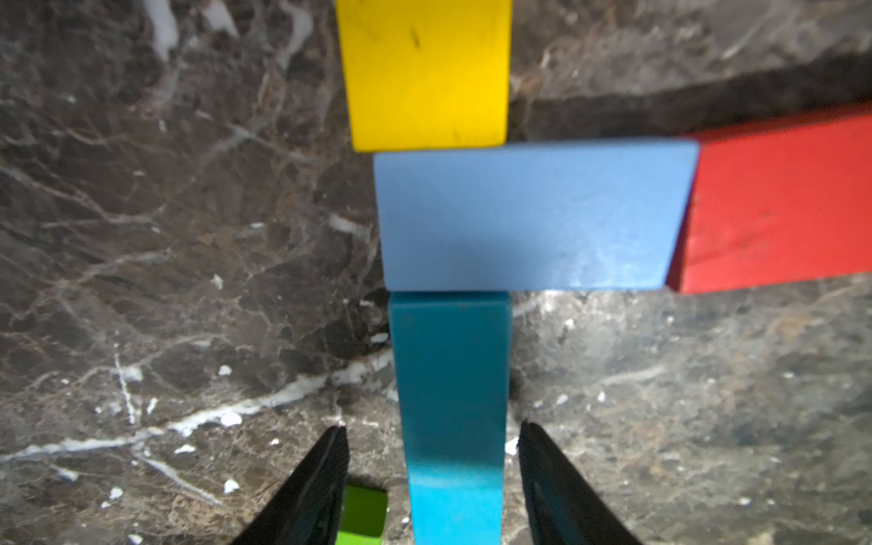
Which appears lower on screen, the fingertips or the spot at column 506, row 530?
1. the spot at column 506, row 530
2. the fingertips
1

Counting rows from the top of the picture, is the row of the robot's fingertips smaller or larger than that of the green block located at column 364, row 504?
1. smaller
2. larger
1

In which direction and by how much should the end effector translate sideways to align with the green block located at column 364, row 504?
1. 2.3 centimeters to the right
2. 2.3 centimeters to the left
2

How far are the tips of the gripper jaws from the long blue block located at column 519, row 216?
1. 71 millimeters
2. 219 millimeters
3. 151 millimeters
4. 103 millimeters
1

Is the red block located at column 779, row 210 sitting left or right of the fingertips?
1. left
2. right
2

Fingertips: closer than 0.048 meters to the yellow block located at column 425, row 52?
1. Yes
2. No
2

